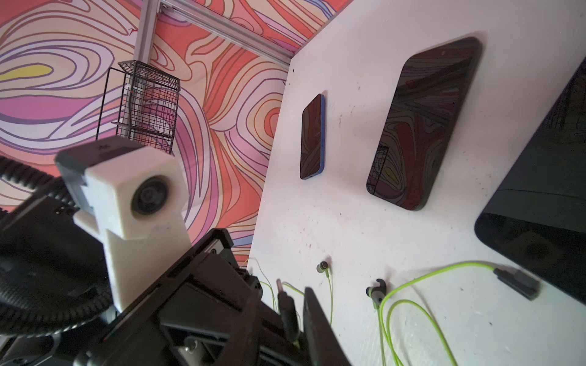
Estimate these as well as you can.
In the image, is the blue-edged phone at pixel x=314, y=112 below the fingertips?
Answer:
no
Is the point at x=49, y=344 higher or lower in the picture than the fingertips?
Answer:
lower
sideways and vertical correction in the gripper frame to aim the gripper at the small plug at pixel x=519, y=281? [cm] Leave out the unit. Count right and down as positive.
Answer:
15.0, 2.3
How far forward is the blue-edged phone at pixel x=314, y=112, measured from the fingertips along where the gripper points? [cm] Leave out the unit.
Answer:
36.0
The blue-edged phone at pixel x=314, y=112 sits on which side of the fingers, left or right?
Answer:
right
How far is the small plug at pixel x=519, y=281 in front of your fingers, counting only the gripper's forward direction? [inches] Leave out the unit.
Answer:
1.1
